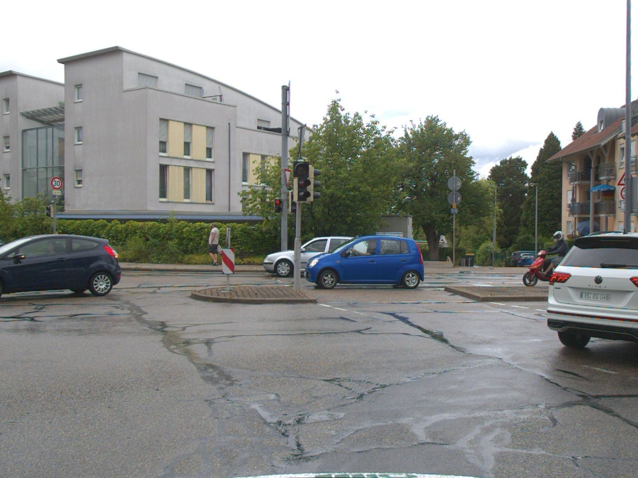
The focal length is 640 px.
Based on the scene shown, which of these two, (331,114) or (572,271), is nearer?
(572,271)

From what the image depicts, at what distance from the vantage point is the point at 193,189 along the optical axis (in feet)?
142

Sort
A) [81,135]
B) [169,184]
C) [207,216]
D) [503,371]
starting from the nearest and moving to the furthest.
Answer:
[503,371] < [207,216] < [169,184] < [81,135]

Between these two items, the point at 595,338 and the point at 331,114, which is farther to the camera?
the point at 331,114

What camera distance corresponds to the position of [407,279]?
1818 centimetres

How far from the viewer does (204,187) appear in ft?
145

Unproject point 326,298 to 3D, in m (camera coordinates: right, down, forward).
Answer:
(0.18, 1.38, 15.53)

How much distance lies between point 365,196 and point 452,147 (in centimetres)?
2573

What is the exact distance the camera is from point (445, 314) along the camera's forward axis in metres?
12.8

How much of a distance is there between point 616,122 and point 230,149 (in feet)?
103

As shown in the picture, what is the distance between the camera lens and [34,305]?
1454cm

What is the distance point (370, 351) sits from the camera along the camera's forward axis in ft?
29.3

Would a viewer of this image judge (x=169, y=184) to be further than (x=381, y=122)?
Yes

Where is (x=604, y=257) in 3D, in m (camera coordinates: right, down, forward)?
(3.67, 0.22, 8.21)

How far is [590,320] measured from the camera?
8.14 meters

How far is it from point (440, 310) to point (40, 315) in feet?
26.5

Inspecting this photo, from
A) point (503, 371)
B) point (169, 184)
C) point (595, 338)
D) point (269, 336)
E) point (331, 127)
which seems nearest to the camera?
point (503, 371)

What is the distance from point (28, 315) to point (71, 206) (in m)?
34.6

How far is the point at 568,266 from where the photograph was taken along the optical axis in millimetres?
8375

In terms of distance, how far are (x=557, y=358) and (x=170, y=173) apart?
36.1 m

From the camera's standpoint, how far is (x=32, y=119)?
4921 centimetres

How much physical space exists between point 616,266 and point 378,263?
33.7 feet

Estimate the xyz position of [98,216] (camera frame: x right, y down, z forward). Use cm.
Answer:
(-1420, -140, 4182)
